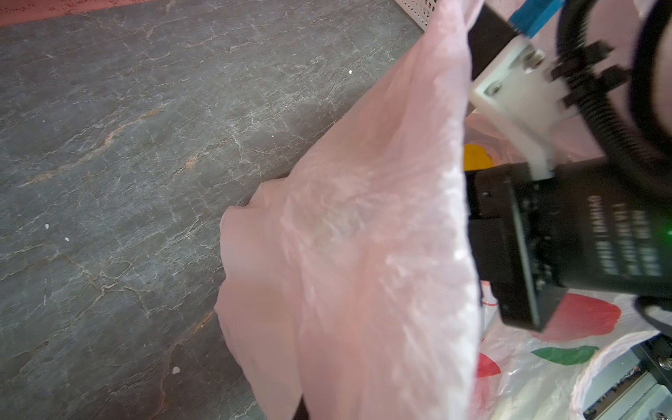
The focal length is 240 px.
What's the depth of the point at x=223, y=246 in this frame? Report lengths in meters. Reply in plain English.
The depth of the point at x=223, y=246 is 0.256 m.
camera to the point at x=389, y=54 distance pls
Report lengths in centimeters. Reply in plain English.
Measured from the camera, the point at x=389, y=54 is 40.7 cm away.
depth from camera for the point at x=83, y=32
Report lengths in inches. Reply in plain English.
The point at x=83, y=32 appears at a camera distance of 14.9 in.
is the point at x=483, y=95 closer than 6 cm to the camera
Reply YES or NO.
NO.
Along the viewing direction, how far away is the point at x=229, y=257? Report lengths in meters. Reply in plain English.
The point at x=229, y=257 sits 0.243 m from the camera.
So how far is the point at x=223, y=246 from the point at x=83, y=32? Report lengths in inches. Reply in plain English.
Straight-line distance, the point at x=223, y=246 to the point at x=83, y=32: 17.0 in.
